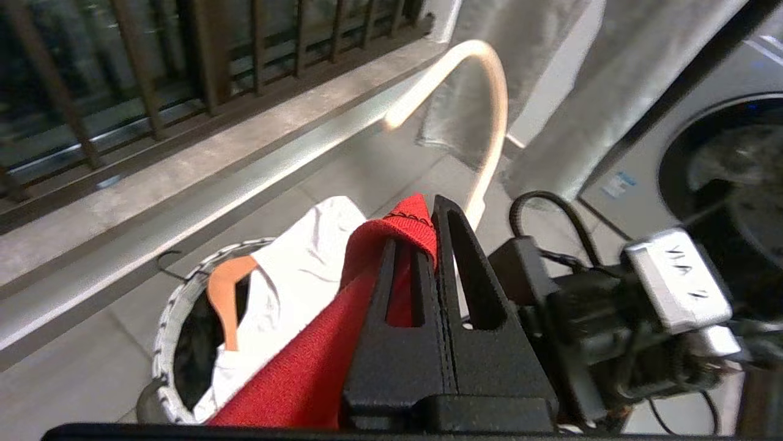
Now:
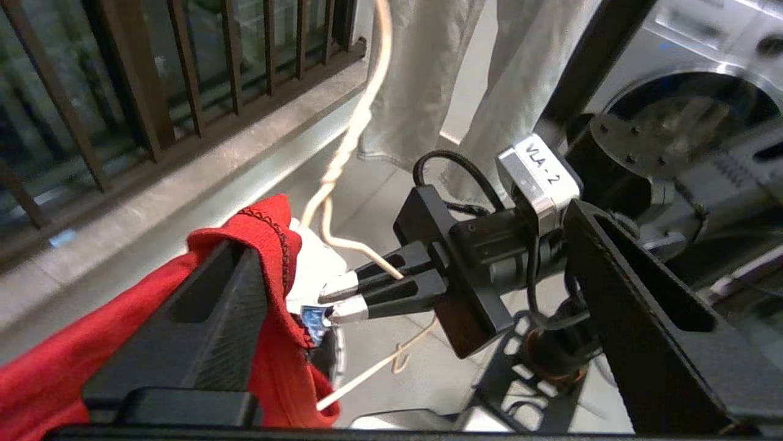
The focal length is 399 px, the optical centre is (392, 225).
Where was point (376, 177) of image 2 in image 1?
[424, 161]
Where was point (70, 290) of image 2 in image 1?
[113, 233]
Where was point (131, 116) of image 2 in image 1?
[192, 65]
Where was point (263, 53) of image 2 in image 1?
[332, 15]
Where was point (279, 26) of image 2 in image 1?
out of view
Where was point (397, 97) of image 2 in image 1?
[471, 85]
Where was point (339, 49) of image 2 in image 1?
[406, 23]
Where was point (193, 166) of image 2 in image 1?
[245, 124]
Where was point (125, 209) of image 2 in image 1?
[174, 160]
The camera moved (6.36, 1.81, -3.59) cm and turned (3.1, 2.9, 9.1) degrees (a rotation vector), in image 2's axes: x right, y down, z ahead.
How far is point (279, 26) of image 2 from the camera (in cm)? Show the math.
Same point in image 1: out of view, so can't triangulate
Depth by eye ≈ 110.3 cm
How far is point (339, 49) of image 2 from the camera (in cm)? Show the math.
Same point in image 1: (406, 23)
Lens distortion: small
Without the rotation = (406, 23) rotated by (-3.1, -2.9, -9.1) degrees = (356, 51)
Parallax in x = 356 - 339 = 17 px
Pixels from centre = 356 - 392 = -36 px
Depth = (focal length · move right - pixels from centre · move ahead) / parallax = (399 · 6.36 - (-36) · (-3.59)) / 17 = (2537.64 - 129.24) / 17 = 2408.4 / 17 = 141.7 cm
